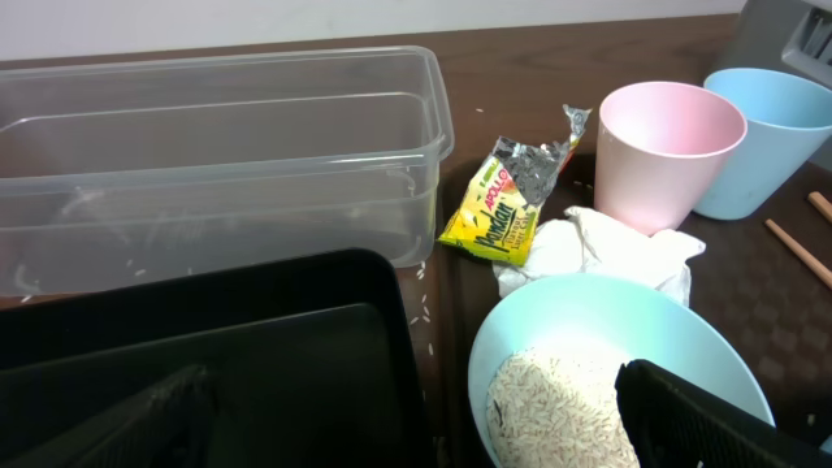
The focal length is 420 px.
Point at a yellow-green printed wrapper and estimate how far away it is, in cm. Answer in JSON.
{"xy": [506, 202], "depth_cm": 29.5}
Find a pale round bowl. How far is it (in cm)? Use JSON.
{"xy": [611, 319], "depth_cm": 21.4}
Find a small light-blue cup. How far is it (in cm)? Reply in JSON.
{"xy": [767, 137], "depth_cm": 24.3}
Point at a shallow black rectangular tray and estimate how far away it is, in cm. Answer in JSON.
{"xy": [195, 351], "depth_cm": 24.1}
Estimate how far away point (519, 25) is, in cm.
56.7
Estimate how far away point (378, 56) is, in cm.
29.2
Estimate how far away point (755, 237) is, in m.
0.290
